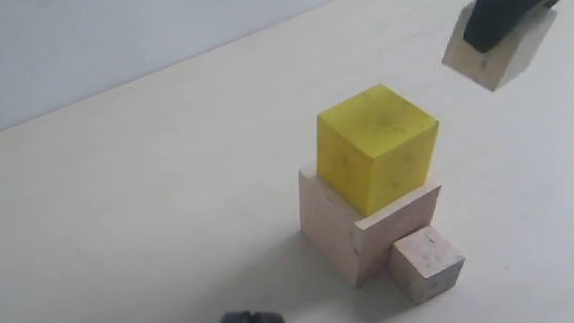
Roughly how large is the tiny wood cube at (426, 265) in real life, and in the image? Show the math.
True size ≈ 5.6 cm
Edge pixels: (402, 239), (447, 289)
Apparent size = √((447 - 402)² + (289 - 239)²) = 67 px
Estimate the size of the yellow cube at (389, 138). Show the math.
True size ≈ 9.1 cm
Edge pixels: (322, 177), (430, 115)
Apparent size = √((430 - 322)² + (177 - 115)²) = 125 px
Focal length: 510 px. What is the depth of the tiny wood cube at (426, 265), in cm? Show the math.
Distance from the camera = focal length × true size / apparent size = 510 × 5.6 / 67 = 42.6 cm
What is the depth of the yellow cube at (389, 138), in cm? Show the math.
Distance from the camera = focal length × true size / apparent size = 510 × 9.1 / 125 = 37.1 cm
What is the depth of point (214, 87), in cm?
63.3
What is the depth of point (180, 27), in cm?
64.3
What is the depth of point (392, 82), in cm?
60.9
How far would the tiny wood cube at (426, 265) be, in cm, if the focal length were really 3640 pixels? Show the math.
Distance from the camera = focal length × true size / apparent size = 3640 × 5.6 / 67 = 304.2 cm
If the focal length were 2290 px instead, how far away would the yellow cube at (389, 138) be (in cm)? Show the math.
Distance from the camera = focal length × true size / apparent size = 2290 × 9.1 / 125 = 166.7 cm
